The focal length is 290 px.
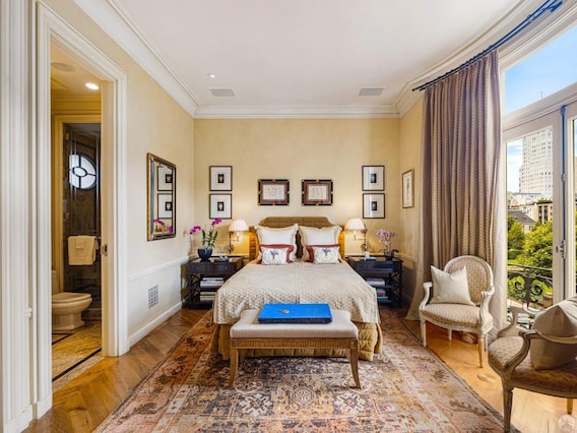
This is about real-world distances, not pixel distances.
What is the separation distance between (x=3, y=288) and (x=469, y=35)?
433 cm

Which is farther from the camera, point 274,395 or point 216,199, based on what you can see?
point 216,199

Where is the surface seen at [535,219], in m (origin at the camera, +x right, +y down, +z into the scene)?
(2.28, 0.02, 2.59)

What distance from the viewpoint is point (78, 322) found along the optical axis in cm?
372

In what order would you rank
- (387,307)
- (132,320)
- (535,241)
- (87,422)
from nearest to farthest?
(87,422) → (535,241) → (132,320) → (387,307)

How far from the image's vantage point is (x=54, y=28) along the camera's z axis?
7.20ft

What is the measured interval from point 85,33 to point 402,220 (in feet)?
14.9

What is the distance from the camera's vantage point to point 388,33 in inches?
114

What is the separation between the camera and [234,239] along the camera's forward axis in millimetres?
4981

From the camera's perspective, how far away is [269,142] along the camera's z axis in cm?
497

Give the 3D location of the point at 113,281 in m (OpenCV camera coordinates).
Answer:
(-1.67, 0.62, 2.89)

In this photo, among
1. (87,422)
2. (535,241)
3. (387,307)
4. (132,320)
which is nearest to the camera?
(87,422)

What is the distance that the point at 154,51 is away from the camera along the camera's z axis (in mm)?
3341

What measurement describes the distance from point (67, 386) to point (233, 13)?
3434 millimetres

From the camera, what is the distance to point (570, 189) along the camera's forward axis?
88.4 inches

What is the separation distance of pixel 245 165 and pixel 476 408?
4246mm

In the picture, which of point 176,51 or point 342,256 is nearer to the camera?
point 176,51

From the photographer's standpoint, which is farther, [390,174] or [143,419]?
[390,174]

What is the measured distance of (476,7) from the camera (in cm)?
252

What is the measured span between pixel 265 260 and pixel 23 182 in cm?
267

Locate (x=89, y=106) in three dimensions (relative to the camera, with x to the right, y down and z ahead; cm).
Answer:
(-277, -155, 425)

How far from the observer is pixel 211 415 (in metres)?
2.01

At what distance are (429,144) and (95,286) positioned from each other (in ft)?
17.4
